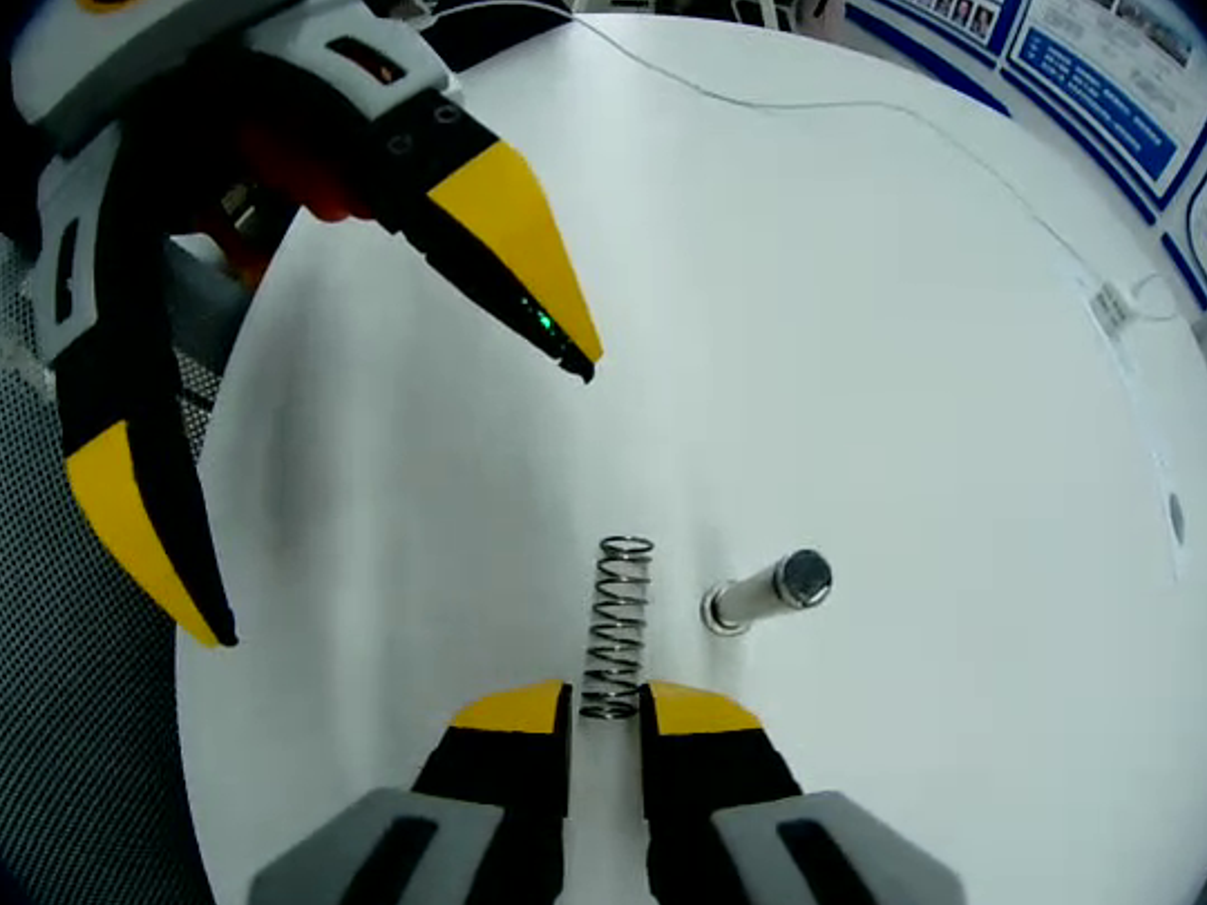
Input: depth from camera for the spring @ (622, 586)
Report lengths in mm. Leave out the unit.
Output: 135
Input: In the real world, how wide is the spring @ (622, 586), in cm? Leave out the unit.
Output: 1.5
